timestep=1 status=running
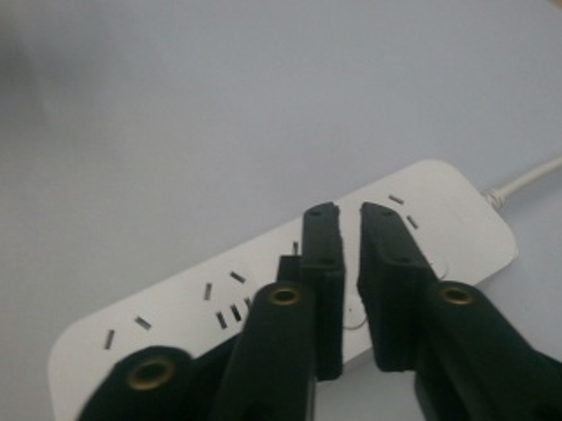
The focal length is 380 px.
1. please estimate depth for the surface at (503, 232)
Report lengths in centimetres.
about 17.3 cm
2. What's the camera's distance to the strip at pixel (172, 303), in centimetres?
about 16.5 cm
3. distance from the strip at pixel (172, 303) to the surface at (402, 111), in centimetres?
about 19.4 cm
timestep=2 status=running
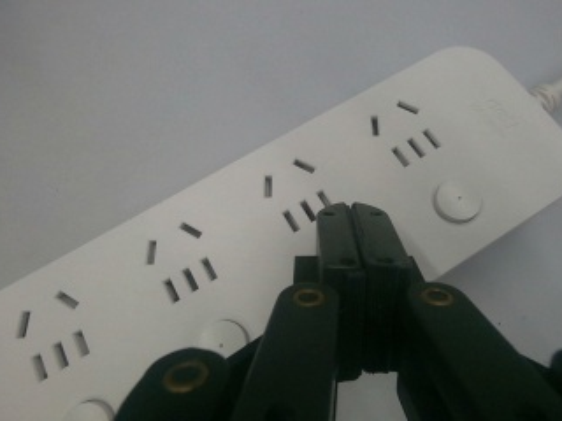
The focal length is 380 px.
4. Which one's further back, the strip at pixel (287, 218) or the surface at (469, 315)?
the strip at pixel (287, 218)
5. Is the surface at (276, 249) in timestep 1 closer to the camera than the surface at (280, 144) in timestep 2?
no
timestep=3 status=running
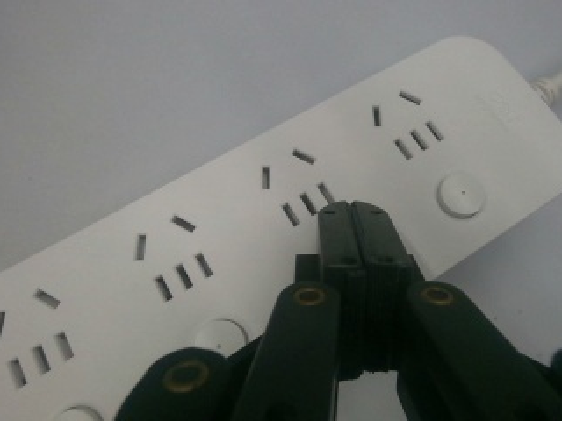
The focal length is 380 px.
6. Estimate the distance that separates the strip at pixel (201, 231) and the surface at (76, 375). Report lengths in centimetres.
about 5.1 cm
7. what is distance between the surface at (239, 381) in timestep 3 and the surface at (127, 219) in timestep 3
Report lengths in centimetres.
about 7.3 cm
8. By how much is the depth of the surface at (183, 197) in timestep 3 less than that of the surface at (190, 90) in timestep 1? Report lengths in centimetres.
15.9 cm
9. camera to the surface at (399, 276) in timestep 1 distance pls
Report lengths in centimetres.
about 7.3 cm
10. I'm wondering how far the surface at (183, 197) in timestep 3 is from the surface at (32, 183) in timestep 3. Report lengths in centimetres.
about 7.8 cm
